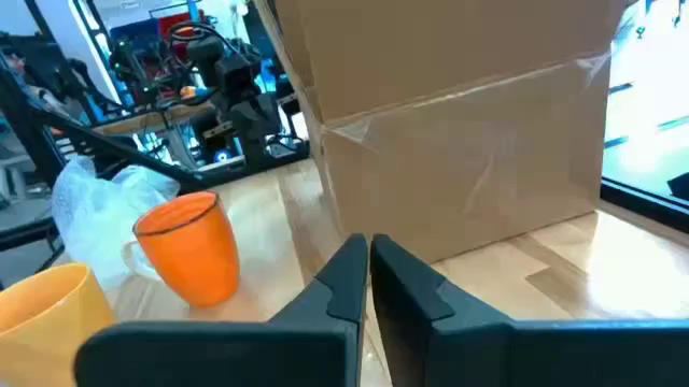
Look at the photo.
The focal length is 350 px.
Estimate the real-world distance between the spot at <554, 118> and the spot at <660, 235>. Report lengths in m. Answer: Looks like 0.150 m.
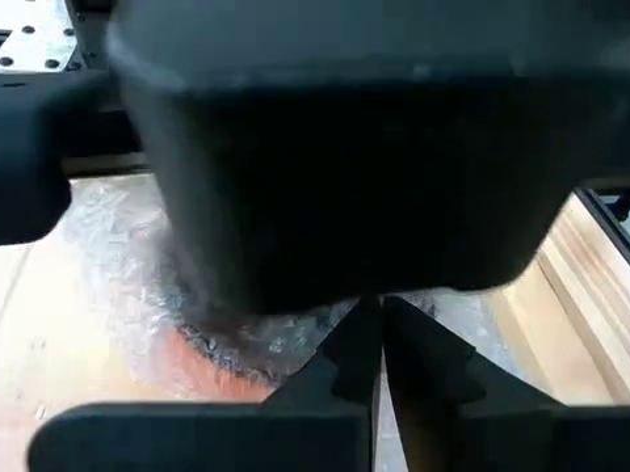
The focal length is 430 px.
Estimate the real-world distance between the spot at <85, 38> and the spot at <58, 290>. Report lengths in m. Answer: Looks like 0.190 m.
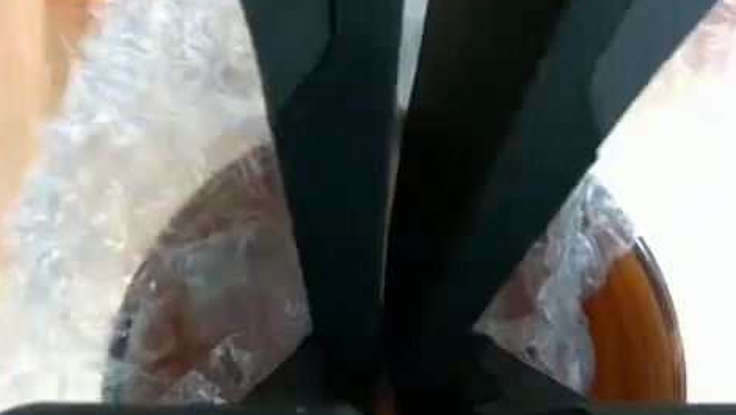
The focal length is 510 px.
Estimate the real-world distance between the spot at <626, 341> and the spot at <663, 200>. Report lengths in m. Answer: Looks like 0.115 m.
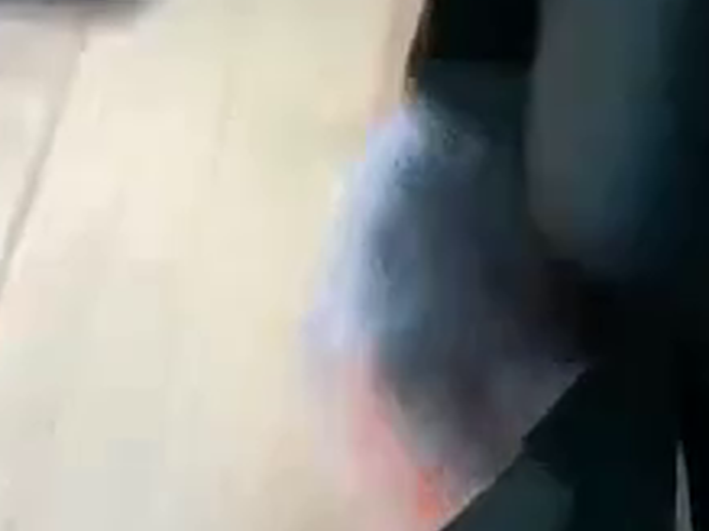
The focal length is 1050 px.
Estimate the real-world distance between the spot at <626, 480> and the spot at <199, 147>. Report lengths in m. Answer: Looks like 0.234 m.
